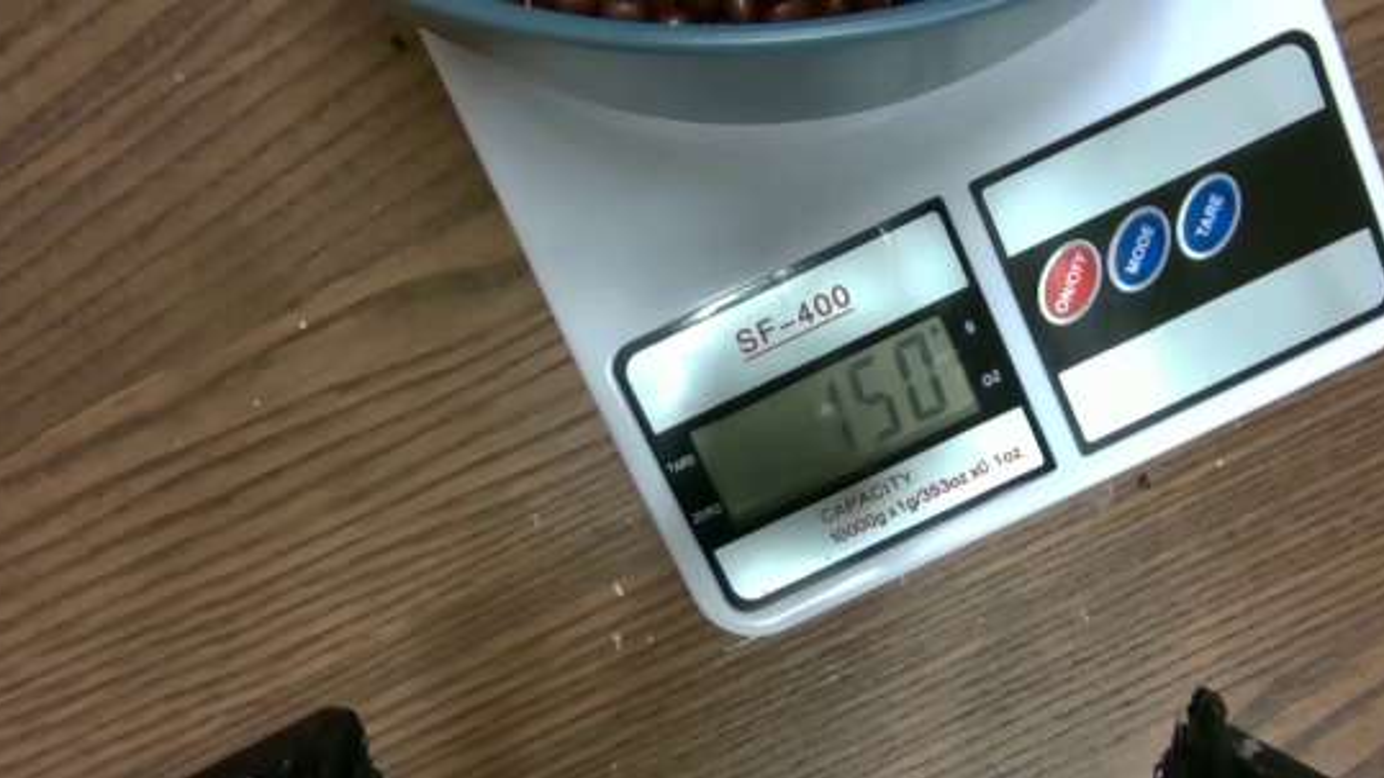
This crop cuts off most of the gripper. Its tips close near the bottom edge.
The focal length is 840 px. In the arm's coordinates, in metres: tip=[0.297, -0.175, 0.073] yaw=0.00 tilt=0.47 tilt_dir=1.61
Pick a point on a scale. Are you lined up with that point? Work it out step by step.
Scale: pixel (920, 306)
Where the gripper would land: (786, 640)
Gap right in the image ≈ 0.025 m
Gap up in the image ≈ 0.064 m
Image right, in the arm's axes = (cos(yaw), sin(yaw)) = (cos(0.00), sin(0.00)) = (1.000, 0.000)
Image up, in the arm's axes = (-sin(yaw), cos(yaw)) = (0.000, 1.000)
Move = gap right × image right + gap up × image up = 0.025 × (1.000, 0.000) + 0.064 × (0.000, 1.000) = (0.025, 0.064) m
Goal = tip + move = (0.297, -0.175) + (0.025, 0.064) = (0.322, -0.111) m
Distance to move = √(0.025² + 0.064²) = 0.069 m
Lined up (within 0.02 m)? 0.069 ≥ 0.02, so no
